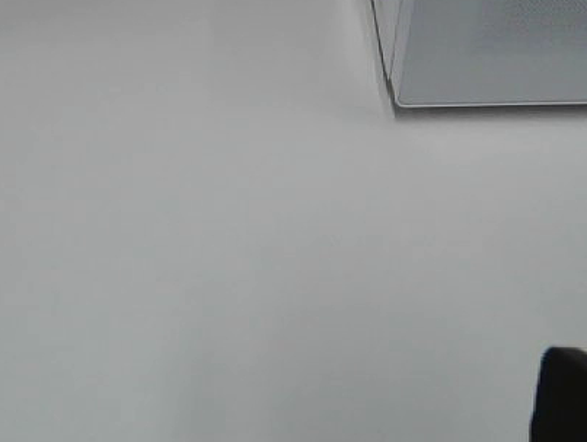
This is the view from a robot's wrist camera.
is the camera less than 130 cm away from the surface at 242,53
yes

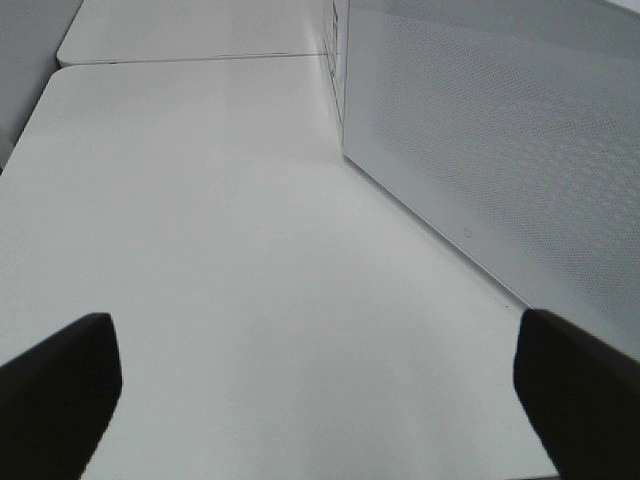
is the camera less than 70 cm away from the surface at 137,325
yes

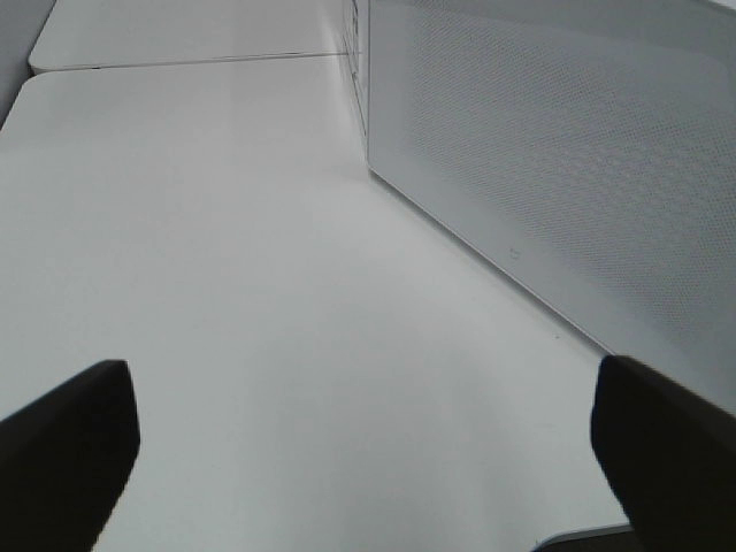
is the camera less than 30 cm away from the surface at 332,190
no

